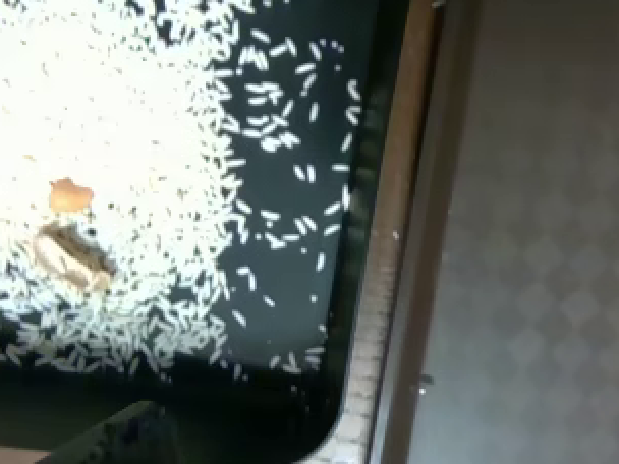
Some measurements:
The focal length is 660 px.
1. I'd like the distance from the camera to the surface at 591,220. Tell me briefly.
The z-distance from the camera to the surface at 591,220 is 23 centimeters.
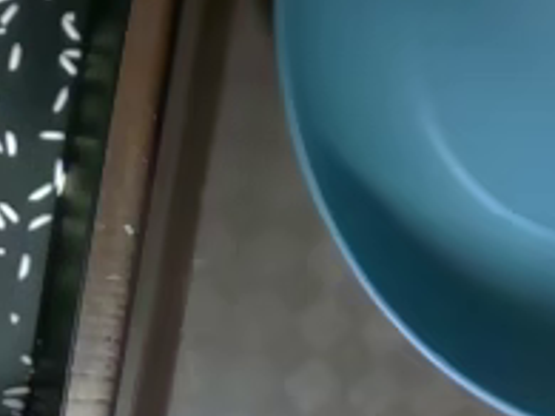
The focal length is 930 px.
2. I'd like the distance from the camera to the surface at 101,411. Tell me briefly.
The z-distance from the camera to the surface at 101,411 is 24 centimeters.
